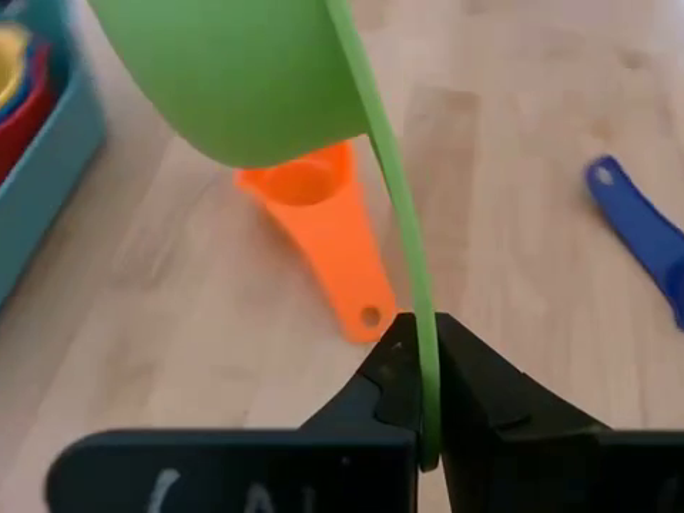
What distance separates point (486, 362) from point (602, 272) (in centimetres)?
21.3

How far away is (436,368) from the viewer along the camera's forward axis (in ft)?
0.25

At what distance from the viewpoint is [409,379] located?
71mm

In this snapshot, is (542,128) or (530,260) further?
(542,128)

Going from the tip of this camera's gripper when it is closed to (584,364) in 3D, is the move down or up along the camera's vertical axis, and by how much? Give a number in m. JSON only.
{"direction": "down", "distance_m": 0.035}

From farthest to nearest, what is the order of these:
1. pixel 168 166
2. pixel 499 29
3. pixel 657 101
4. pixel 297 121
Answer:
1. pixel 499 29
2. pixel 657 101
3. pixel 168 166
4. pixel 297 121

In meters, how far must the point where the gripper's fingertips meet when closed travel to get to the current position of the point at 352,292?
0.13

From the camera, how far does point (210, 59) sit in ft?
0.29

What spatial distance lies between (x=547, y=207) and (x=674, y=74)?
0.18 meters

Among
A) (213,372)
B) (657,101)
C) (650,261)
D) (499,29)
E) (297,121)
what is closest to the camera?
(297,121)

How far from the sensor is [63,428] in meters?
0.22

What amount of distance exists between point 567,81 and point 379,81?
138 mm

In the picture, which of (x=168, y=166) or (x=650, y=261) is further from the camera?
(x=168, y=166)

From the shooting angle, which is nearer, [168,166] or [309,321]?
[309,321]

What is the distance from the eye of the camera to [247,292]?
0.25 m

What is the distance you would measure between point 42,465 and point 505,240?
9.86 inches

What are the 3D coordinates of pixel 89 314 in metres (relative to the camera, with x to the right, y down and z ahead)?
(-0.126, 0.029, 0.243)

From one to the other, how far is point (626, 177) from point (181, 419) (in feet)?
0.92

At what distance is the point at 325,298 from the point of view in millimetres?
245

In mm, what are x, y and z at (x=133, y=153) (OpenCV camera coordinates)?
(-126, -63, 292)

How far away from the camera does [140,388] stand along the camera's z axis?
224mm

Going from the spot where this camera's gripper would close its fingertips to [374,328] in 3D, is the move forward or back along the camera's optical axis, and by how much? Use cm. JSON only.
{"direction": "forward", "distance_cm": 12.5}

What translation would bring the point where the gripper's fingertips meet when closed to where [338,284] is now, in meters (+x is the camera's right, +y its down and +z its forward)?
(-0.021, -0.006, 0.125)

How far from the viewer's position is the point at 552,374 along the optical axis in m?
0.22

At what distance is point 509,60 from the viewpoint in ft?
1.09

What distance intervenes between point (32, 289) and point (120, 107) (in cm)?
13.0

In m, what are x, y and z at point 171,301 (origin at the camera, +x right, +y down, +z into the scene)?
(-0.087, 0.023, 0.245)
